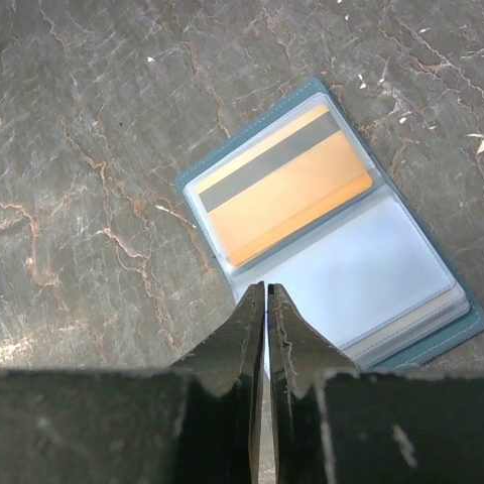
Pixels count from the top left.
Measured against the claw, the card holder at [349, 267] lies right.
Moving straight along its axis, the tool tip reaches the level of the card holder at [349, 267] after 4.1cm.
